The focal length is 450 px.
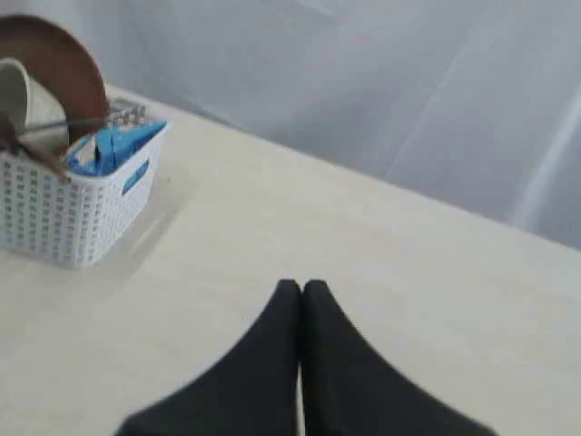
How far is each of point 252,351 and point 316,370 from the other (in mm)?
12

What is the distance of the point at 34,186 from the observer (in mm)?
338

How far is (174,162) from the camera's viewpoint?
0.533m

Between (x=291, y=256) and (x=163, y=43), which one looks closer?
(x=291, y=256)

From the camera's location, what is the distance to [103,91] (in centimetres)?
42.2

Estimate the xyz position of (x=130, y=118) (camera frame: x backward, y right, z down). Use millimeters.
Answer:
(-434, -154, -79)

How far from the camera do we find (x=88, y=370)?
0.956 ft

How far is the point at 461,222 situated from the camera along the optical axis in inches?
24.10

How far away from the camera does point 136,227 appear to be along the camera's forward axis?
0.419 metres

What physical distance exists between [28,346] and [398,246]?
372 millimetres

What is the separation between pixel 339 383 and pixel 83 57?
0.429 meters

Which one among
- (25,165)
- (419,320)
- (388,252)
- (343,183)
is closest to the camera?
(25,165)

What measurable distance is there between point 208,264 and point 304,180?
0.223 meters

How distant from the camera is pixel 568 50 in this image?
0.682 metres

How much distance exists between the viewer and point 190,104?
0.945 metres

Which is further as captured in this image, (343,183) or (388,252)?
(343,183)

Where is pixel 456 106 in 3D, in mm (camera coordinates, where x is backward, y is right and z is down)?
(-768, 284, -160)
